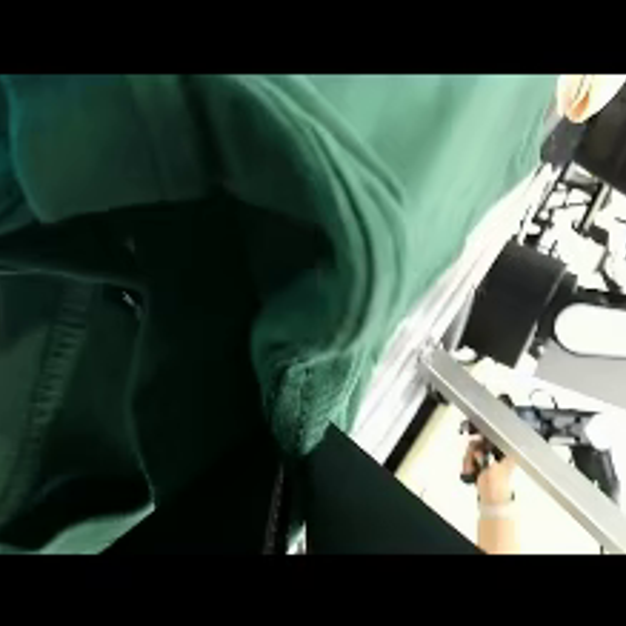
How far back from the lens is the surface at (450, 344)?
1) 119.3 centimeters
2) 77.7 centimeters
2
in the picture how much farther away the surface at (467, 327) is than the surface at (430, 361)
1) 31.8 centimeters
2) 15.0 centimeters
2
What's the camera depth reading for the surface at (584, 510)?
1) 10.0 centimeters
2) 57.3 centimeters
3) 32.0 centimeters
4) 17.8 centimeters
2
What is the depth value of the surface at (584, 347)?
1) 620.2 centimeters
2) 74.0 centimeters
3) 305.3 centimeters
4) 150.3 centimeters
2
